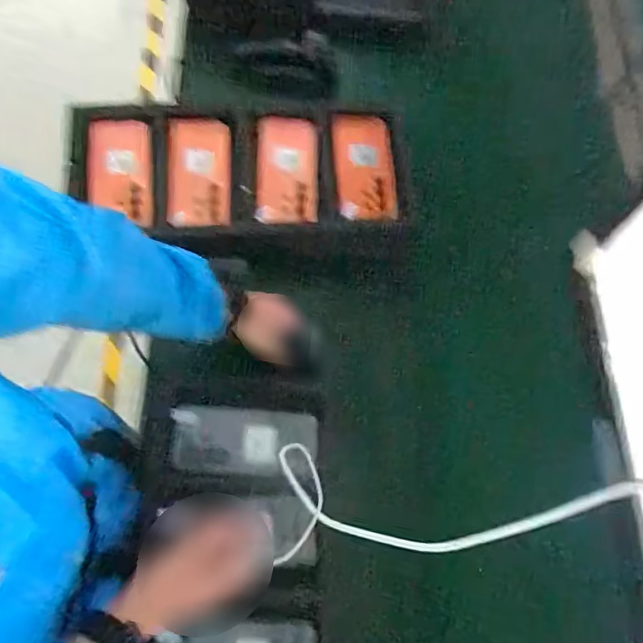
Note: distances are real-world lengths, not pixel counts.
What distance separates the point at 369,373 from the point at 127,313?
337 millimetres

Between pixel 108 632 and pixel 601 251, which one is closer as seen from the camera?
pixel 601 251

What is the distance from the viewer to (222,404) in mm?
676

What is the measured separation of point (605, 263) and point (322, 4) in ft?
2.573

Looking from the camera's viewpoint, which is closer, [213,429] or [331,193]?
[213,429]

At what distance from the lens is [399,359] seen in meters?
0.728

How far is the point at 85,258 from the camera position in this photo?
44.5 cm

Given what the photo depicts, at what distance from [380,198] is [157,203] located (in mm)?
313

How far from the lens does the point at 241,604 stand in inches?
24.22

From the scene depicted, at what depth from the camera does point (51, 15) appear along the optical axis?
181.5 cm

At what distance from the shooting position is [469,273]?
0.752 metres

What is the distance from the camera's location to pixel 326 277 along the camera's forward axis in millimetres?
771

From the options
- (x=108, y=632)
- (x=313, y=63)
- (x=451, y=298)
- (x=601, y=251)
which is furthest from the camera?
(x=313, y=63)

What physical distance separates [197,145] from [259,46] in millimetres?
283

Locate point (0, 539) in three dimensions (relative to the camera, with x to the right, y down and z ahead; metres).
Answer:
(-0.202, 0.137, 0.345)

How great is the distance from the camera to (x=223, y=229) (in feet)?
2.451

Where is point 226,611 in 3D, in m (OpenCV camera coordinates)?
(-0.105, 0.321, 0.609)

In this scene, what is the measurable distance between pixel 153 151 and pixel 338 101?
0.349m

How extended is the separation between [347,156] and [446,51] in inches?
11.09

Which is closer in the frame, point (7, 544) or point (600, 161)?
point (7, 544)

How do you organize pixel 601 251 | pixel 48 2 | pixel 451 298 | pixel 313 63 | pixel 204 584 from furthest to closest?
pixel 48 2
pixel 313 63
pixel 451 298
pixel 204 584
pixel 601 251

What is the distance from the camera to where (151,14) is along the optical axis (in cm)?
184.1

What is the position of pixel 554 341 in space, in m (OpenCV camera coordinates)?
(0.287, 0.024, 0.679)
